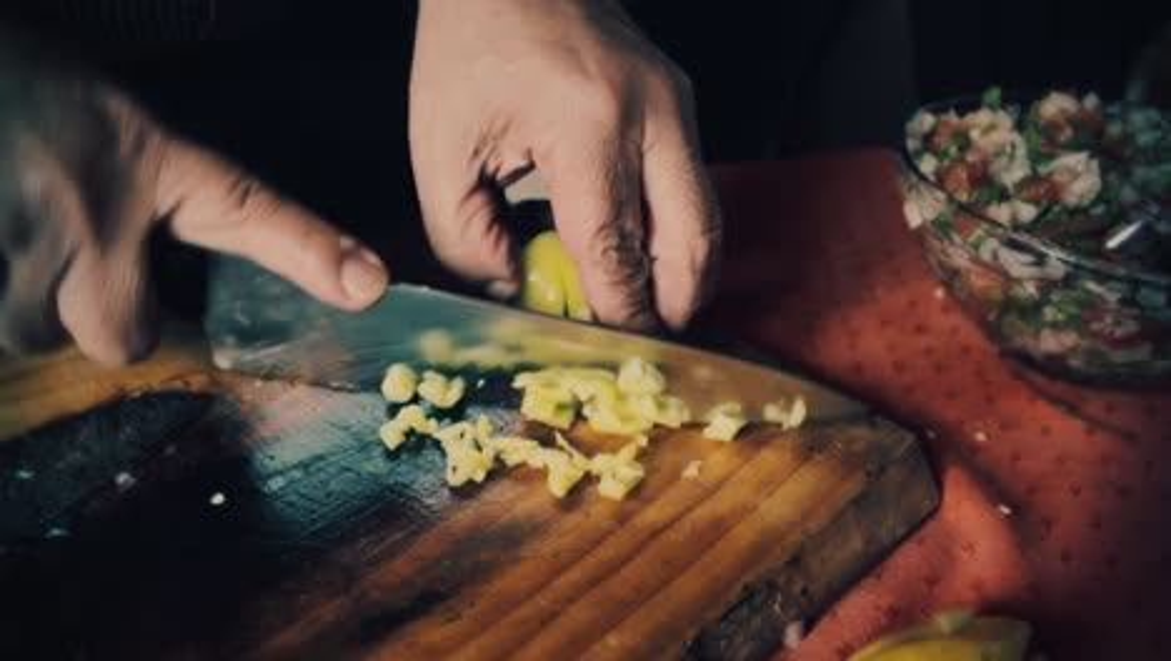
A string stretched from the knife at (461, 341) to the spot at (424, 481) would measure 49 mm.
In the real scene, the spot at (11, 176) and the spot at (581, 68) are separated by 154 mm, point to point.
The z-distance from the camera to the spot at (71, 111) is 359 mm.
